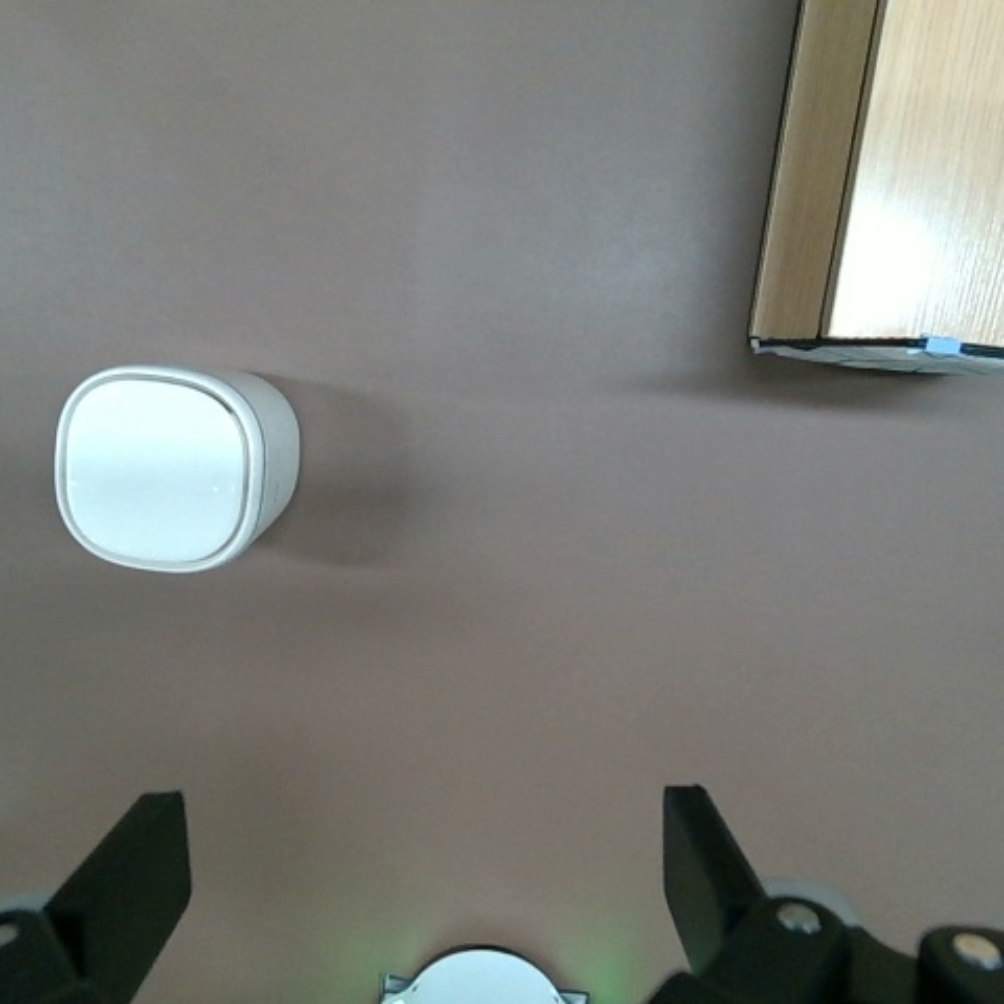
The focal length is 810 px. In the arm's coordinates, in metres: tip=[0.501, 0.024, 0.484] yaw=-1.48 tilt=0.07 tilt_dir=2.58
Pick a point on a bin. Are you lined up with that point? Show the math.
Bin: pixel (176, 471)
Spot straight below the gripper: (501, 457)
Offset right in the picture ~ -0.201 m
Offset up in the picture ~ 0.013 m
Picture right, in the arm's axes = (cos(yaw), sin(yaw)) = (cos(-1.48), sin(-1.48)) = (0.091, -0.996)
Picture up, in the arm's axes = (-sin(yaw), cos(yaw)) = (0.996, 0.091)
Move = offset right * picture right + offset up * picture up = -0.201 * (0.091, -0.996) + 0.013 * (0.996, 0.091) = (-0.005, 0.201) m
Target = tip + move = (0.501, 0.024) + (-0.005, 0.201) = (0.496, 0.225) m
Length of the move = sqrt((-0.005)**2 + 0.201**2) = 0.201 m
Lined up (within 0.02 m)? 0.201 >= 0.02, so no
